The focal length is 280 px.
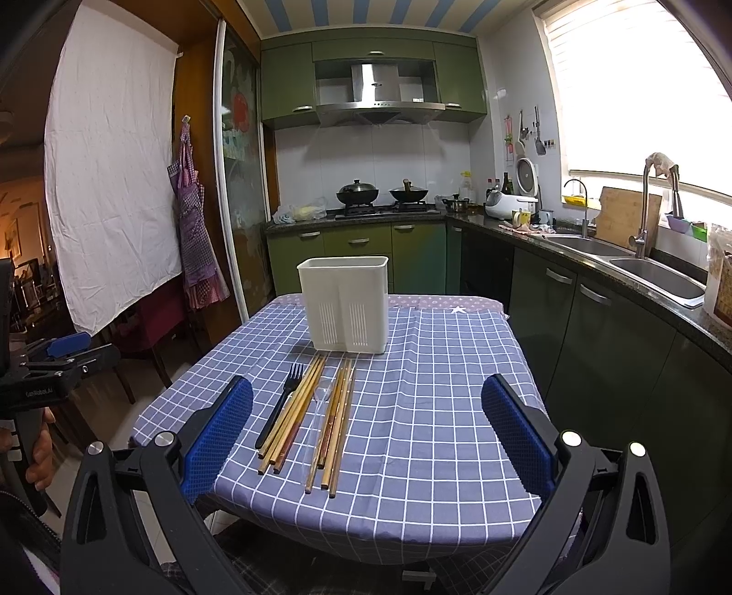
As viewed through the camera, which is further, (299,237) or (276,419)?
(299,237)

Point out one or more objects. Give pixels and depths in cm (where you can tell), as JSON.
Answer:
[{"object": "white two-compartment utensil holder", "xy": [347, 305], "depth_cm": 45.7}, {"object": "blue checked cloth", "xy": [435, 412], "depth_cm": 34.2}, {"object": "black plastic fork", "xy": [280, 405], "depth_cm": 37.1}, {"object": "steel sink", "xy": [654, 273]}, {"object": "clear plastic spoon", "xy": [319, 408]}]

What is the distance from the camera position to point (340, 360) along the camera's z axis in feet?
1.559

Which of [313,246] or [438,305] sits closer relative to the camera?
[438,305]

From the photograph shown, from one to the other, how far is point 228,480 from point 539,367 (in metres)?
1.093

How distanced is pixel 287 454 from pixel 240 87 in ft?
6.508

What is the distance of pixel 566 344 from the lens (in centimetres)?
76.2

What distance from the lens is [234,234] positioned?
4.565 feet

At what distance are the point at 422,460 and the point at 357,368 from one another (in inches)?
8.09

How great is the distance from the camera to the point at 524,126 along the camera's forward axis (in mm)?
1423

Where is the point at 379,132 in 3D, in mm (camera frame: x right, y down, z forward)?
(134, -1462, 2107)

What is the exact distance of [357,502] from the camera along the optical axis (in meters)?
0.229

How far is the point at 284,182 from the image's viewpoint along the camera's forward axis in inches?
87.32

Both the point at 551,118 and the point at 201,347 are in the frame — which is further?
the point at 201,347

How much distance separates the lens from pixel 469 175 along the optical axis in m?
2.188

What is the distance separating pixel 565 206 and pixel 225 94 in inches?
80.62

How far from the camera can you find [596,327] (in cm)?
61.1

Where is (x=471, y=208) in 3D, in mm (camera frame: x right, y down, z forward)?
(905, -778, 2141)
